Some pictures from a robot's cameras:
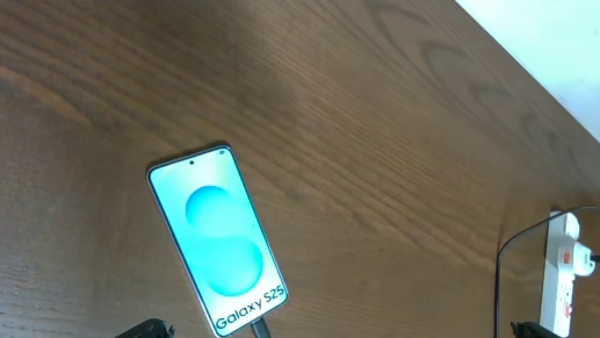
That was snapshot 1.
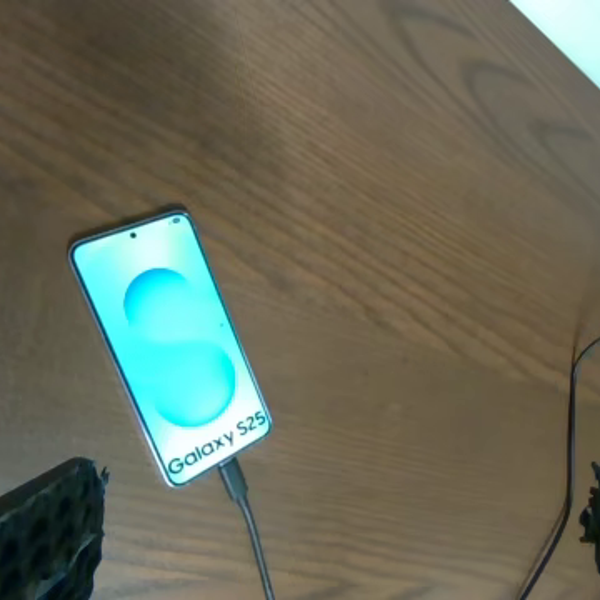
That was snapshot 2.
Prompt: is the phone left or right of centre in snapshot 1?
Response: left

